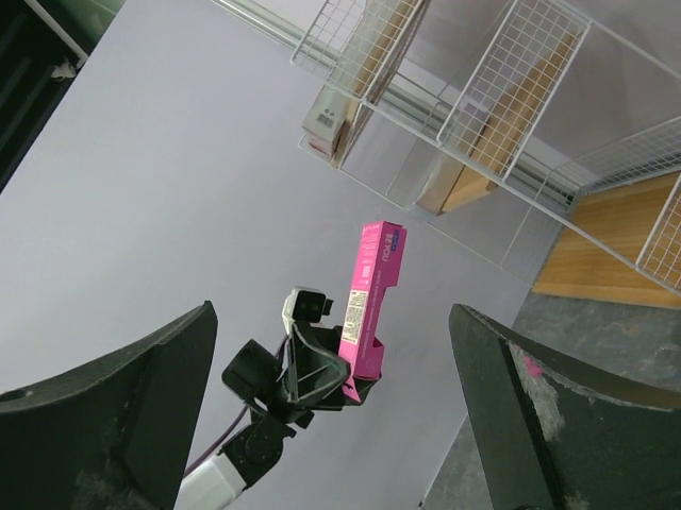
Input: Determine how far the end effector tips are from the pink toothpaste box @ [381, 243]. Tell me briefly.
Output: roughly 27.7 centimeters
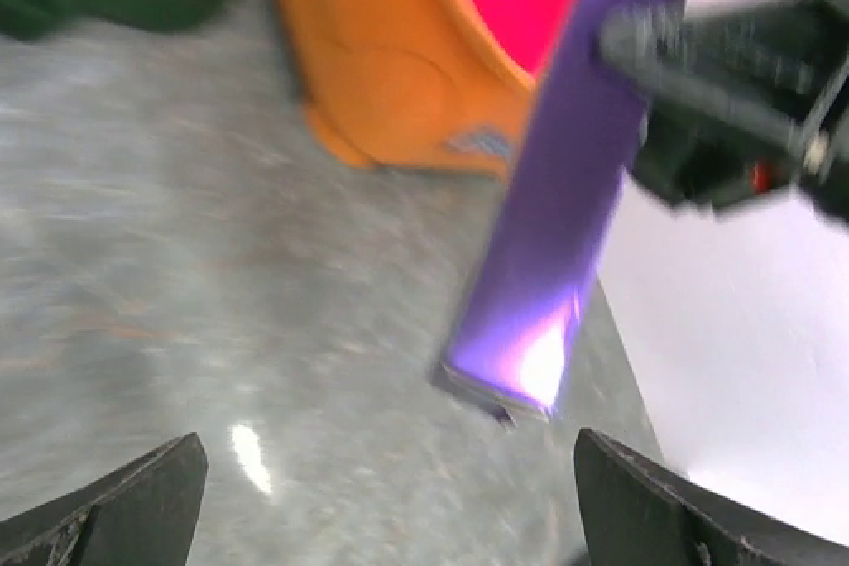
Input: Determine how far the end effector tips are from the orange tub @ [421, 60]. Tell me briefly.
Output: roughly 35.1 centimeters
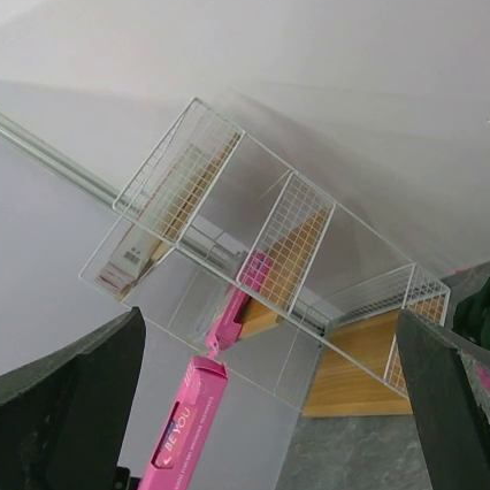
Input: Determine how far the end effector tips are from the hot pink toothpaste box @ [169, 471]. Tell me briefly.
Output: roughly 30.9 centimeters
